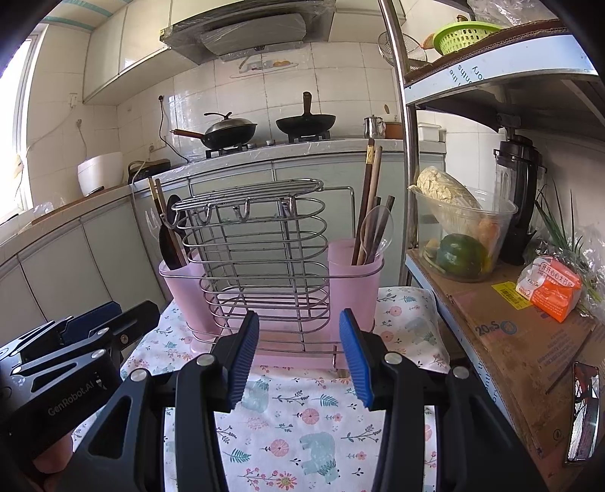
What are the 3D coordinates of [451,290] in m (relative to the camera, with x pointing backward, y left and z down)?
(-0.361, -0.275, 0.060)

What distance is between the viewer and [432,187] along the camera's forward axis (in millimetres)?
418

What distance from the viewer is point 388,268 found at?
3.627ft

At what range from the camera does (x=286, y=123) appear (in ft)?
3.359

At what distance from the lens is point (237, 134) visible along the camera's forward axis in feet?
3.509

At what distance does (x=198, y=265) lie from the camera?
0.273 meters

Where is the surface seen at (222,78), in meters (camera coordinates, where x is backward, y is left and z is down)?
(-1.151, 0.525, -1.202)

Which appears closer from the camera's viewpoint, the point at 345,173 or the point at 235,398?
the point at 235,398

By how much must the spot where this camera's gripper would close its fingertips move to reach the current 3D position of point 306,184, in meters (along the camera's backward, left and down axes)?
(-0.079, -0.003, -0.104)

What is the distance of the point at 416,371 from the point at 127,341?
143 mm

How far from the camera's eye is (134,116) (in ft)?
3.973

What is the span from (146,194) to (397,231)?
4.055 feet

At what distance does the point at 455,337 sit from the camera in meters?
0.317

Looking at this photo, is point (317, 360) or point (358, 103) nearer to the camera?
point (317, 360)

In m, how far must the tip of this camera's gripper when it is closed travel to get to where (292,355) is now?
0.176

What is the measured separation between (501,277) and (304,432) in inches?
18.56

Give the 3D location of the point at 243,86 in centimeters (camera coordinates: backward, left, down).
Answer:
(-118.9, 37.7, -111.7)

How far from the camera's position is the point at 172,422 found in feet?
0.701

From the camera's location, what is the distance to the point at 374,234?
0.760 ft

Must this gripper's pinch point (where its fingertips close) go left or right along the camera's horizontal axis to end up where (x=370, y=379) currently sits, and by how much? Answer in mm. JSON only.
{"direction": "right", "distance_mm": 23}

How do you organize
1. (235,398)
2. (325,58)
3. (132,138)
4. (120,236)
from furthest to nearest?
(132,138) → (325,58) → (120,236) → (235,398)

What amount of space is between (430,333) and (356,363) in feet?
0.919

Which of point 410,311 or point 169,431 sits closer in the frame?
point 169,431

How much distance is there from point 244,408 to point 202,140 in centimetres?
125.0

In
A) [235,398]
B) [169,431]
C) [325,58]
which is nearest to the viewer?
[235,398]

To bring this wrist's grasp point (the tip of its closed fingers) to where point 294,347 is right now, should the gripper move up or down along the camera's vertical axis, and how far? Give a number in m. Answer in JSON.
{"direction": "down", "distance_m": 0.082}

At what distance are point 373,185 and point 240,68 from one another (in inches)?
60.90
